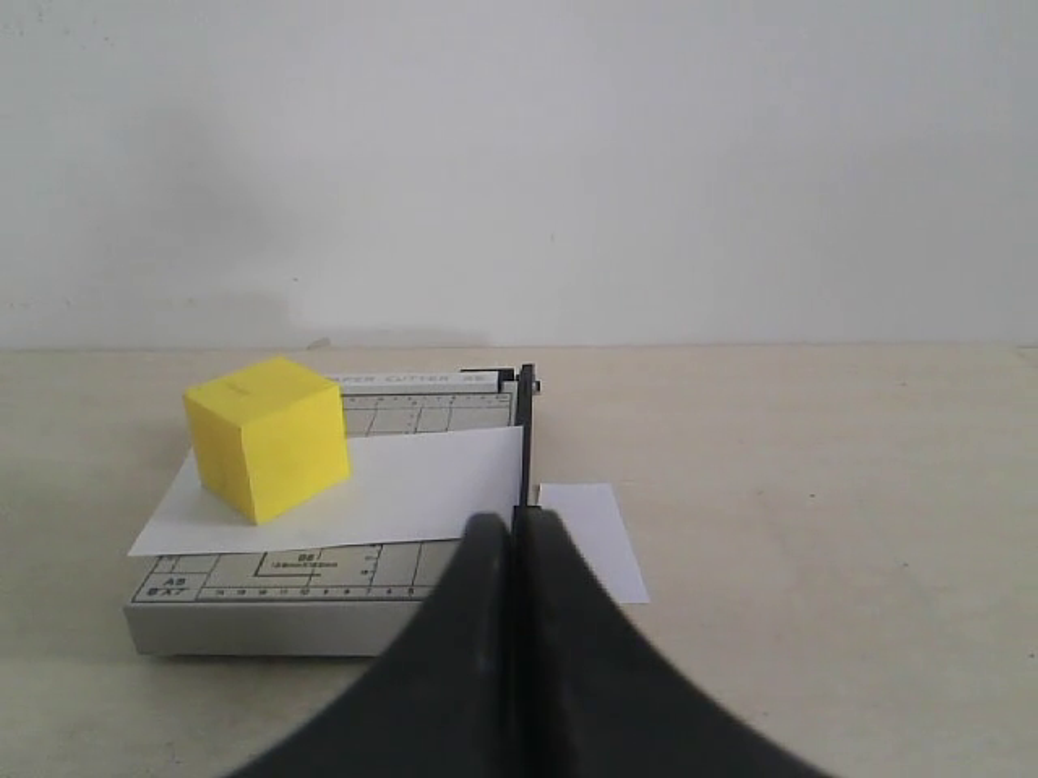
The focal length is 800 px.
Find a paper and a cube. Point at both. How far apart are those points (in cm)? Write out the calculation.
Paper: at (586, 506), depth ≈ 48.5 cm
Cube: at (268, 425), depth ≈ 41.0 cm
Offset in the image plane ≈ 17.8 cm
Depth offset = 48.5 − 41.0 = 7.5 cm
Total distance = √(offset in the image plane² + depth offset²) = √(17.8² + 7.5²) = 19.3 cm
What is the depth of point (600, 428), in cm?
56.6
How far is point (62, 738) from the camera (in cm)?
34.8
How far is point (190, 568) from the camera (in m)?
0.395
